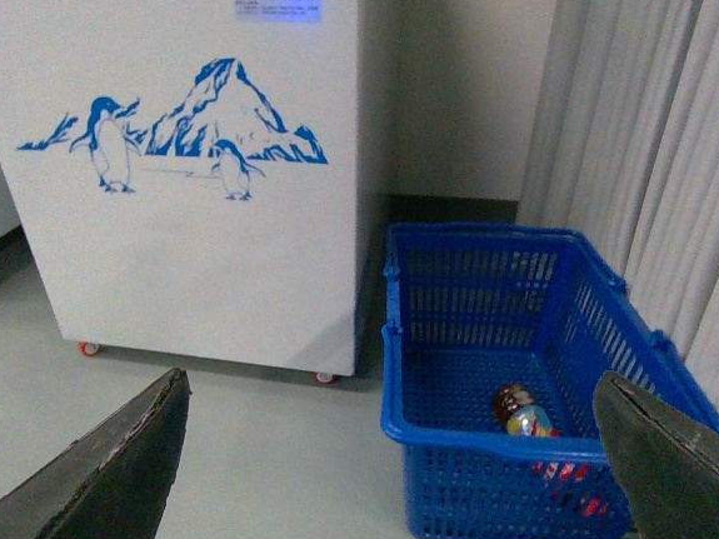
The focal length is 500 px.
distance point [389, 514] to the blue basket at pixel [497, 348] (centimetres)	37
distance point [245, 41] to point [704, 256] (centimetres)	54
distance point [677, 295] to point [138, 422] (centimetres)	62
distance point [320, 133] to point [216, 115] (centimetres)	13
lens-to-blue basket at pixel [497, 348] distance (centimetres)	91
